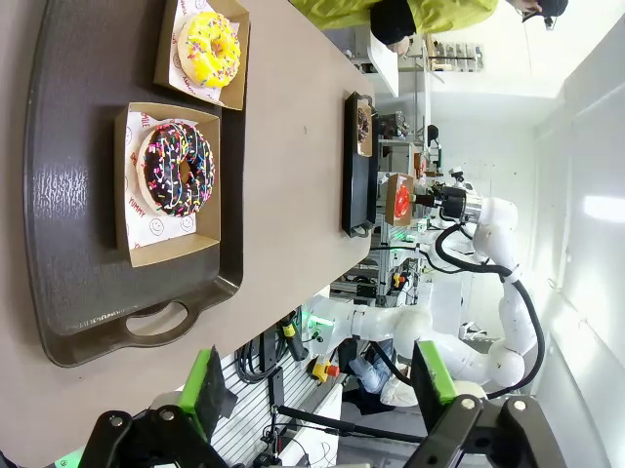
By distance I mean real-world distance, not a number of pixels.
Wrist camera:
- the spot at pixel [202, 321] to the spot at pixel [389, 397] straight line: 321.6 centimetres
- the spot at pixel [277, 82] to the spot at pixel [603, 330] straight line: 311.1 centimetres
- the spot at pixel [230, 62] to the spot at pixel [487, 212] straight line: 81.5 centimetres
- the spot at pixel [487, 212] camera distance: 91.6 centimetres
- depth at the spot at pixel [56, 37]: 20.3 centimetres
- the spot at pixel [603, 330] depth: 214.2 centimetres
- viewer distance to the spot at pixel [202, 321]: 43.5 centimetres
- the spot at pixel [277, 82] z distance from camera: 55.2 centimetres
